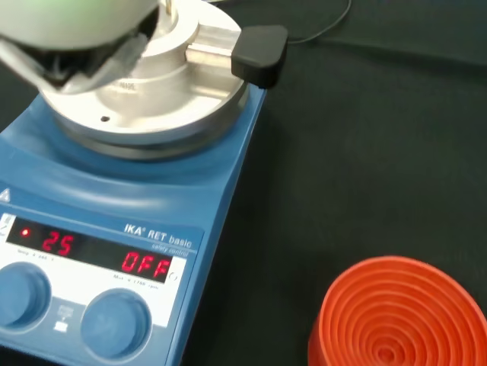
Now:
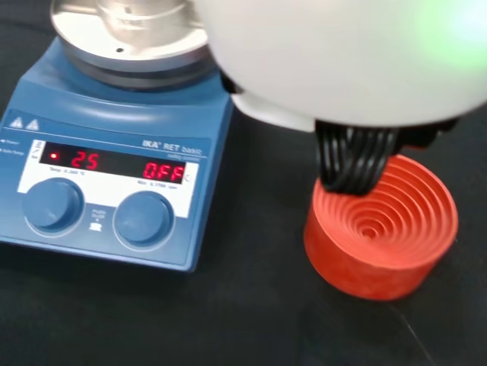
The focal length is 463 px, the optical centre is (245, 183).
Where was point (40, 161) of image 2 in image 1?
[7, 240]
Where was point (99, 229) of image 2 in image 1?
[64, 330]
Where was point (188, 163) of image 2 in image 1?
[174, 257]
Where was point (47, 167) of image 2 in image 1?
[14, 248]
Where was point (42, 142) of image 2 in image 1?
[12, 217]
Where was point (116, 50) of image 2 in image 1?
[101, 119]
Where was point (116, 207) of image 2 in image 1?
[86, 305]
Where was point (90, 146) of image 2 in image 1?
[65, 226]
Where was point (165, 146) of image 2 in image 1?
[150, 233]
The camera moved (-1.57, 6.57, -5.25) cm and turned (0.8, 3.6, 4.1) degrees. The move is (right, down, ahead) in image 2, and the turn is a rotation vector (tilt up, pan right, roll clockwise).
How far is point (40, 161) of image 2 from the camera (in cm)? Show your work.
Match in image 1: (7, 240)
Lens distortion: small
Without the rotation = (7, 240) rotated by (-0.8, -3.6, -4.1) degrees = (-26, 267)
Parallax in y = 267 - 161 = 106 px
Pixels from centre = 267 - 183 = 84 px
Depth = (focal length * move down - pixels from centre * move ahead) / parallax = (463 * 6.57 - 84 * (-5.25)) / 106 = (3041.91 - (-441)) / 106 = 3482.91 / 106 = 32.9 cm
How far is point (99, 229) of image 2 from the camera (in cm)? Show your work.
Match in image 1: (64, 330)
Lens distortion: small
Without the rotation = (64, 330) rotated by (-0.8, -3.6, -4.1) degrees = (40, 355)
Parallax in y = 355 - 229 = 126 px
Pixels from centre = 355 - 183 = 172 px
Depth = (focal length * move down - pixels from centre * move ahead) / parallax = (463 * 6.57 - 172 * (-5.25)) / 126 = (3041.91 - (-903)) / 126 = 3944.91 / 126 = 31.3 cm
